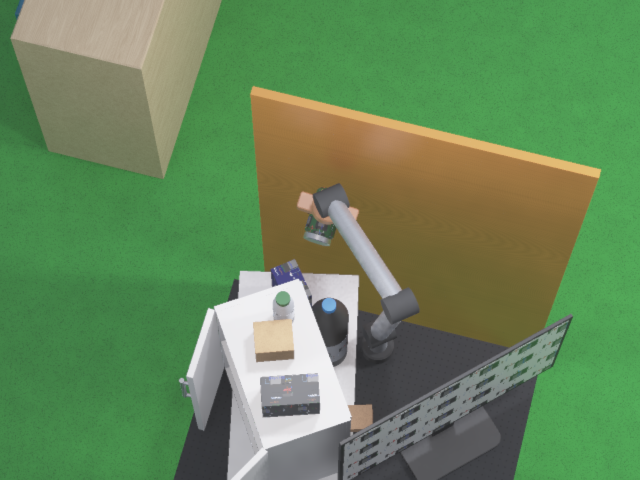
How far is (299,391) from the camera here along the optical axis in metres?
3.598

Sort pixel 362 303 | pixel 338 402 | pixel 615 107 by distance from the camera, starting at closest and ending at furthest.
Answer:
1. pixel 338 402
2. pixel 362 303
3. pixel 615 107

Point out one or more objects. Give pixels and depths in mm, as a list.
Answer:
- box (360,416): 4053 mm
- monitor (451,414): 3907 mm

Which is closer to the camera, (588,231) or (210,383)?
(210,383)

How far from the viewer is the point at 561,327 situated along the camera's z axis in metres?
3.746

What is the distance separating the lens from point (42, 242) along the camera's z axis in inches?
199.38

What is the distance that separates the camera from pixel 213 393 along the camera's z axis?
4.056 meters

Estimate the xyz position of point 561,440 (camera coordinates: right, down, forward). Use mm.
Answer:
(655, 544, 4852)

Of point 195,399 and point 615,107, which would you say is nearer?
point 195,399

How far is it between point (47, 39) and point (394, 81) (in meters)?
1.166

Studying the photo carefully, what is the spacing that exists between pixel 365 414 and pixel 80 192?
142.8 cm

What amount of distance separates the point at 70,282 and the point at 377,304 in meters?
0.876

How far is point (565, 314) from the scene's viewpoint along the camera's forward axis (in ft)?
16.357

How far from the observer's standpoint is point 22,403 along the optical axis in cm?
489.0

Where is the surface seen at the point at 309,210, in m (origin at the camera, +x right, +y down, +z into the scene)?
(-0.023, -0.065, 3.945)

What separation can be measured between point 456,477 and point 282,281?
0.590 m

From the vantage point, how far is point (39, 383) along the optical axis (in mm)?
4911

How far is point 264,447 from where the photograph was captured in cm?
363.7
